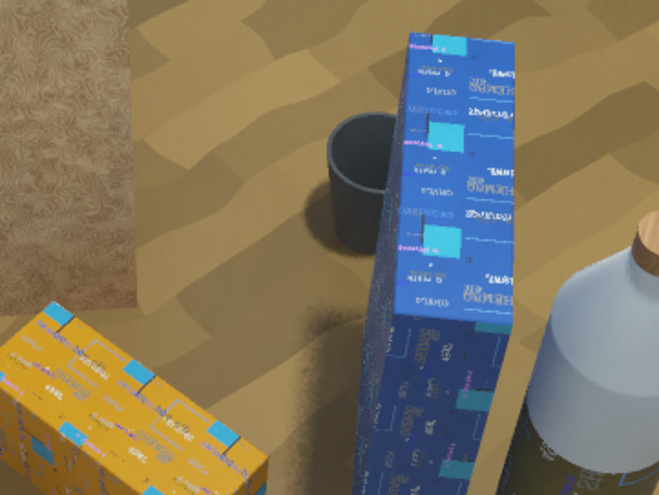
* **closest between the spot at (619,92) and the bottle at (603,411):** The bottle at (603,411)
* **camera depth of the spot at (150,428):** 1.001 meters
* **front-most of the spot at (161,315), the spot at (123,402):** The spot at (123,402)
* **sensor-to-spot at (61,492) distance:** 1.055 meters
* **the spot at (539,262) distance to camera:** 1.220 meters
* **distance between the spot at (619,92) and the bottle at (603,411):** 0.491 meters
